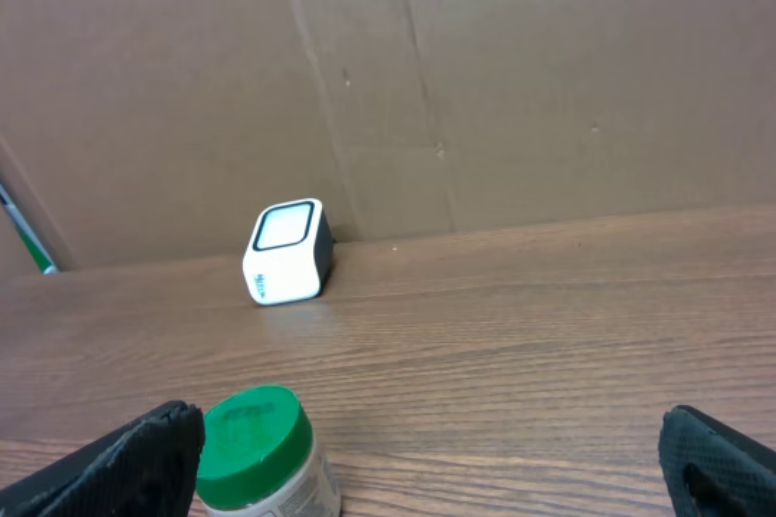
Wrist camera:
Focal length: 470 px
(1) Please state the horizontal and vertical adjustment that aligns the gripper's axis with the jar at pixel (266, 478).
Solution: Left by 0.09 m and down by 0.13 m.
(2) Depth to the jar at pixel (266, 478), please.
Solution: 0.23 m.
